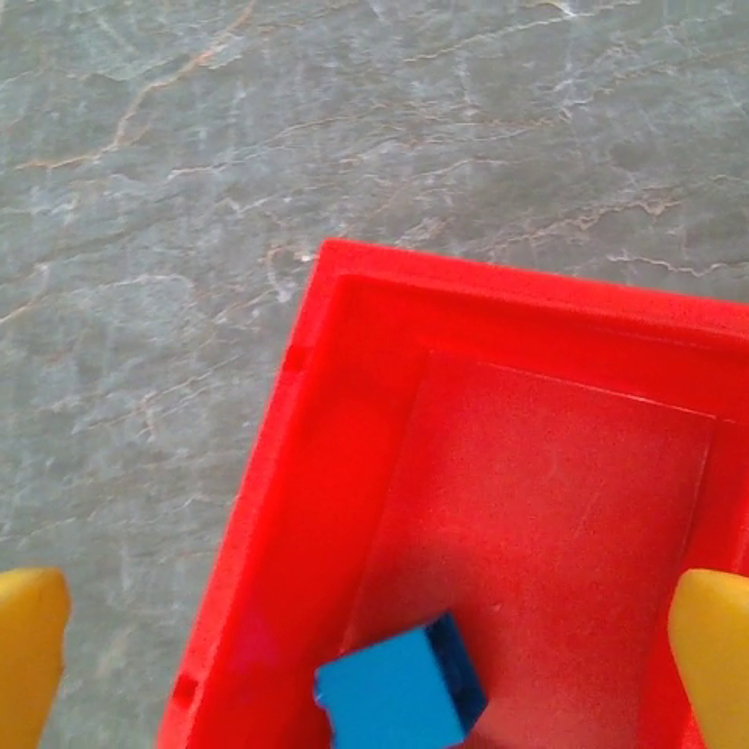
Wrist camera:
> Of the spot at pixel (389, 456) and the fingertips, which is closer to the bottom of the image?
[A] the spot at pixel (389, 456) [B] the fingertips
[B] the fingertips
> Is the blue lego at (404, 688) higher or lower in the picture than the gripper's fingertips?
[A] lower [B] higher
[A] lower
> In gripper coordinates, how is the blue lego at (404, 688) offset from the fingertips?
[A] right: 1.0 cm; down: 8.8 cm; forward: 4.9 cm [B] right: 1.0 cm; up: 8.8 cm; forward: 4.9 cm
[A] right: 1.0 cm; down: 8.8 cm; forward: 4.9 cm
